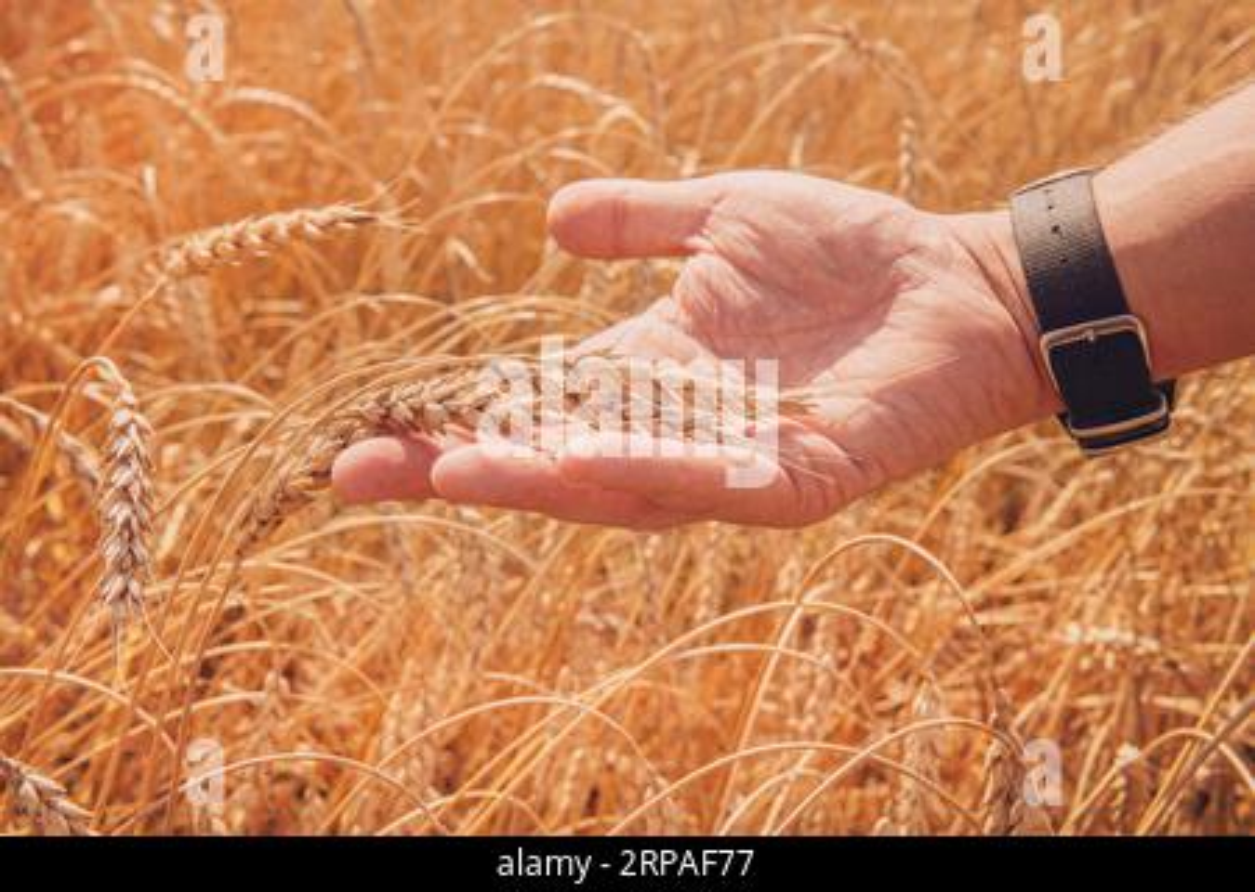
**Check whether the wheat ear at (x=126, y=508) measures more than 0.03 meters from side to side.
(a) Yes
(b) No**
(b) No

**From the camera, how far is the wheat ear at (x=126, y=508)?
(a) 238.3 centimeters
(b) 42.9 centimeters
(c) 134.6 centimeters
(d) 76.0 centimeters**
(d) 76.0 centimeters

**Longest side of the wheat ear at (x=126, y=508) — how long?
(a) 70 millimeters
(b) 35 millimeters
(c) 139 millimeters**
(a) 70 millimeters

